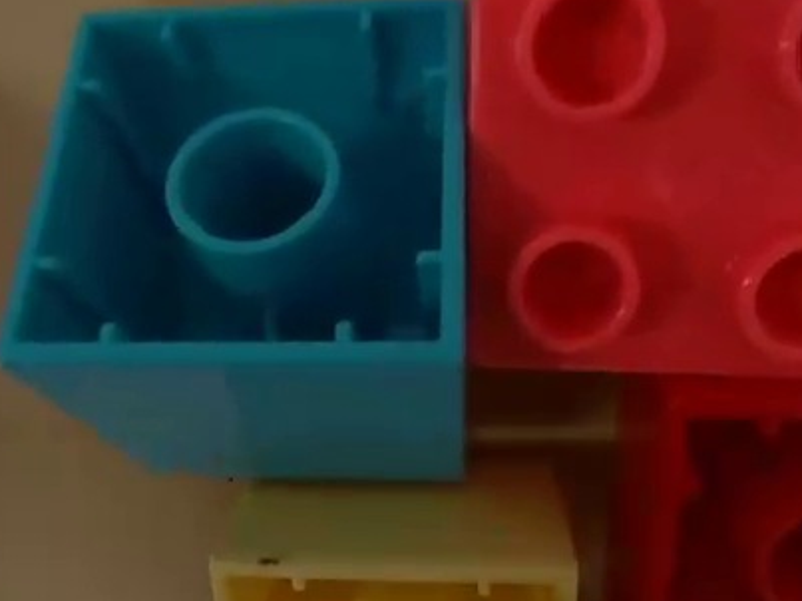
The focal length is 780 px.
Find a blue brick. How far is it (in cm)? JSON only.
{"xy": [239, 283], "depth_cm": 6.2}
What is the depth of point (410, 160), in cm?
6.5
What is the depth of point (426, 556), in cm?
6.9
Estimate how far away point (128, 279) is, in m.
0.065
